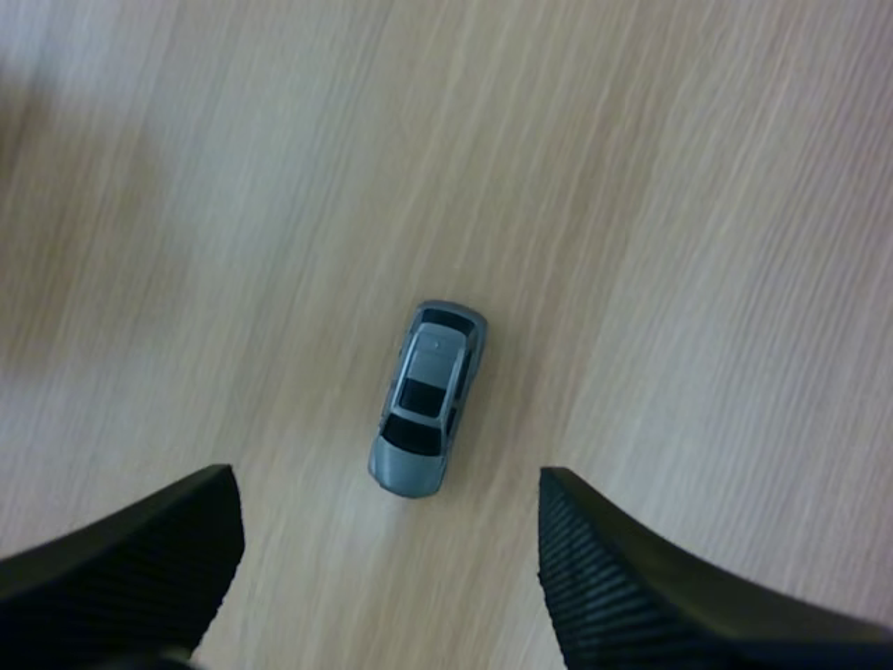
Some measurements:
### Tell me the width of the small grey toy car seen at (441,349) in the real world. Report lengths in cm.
2.5 cm

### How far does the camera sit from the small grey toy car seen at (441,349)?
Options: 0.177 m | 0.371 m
0.177 m

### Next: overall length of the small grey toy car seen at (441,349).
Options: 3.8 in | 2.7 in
2.7 in

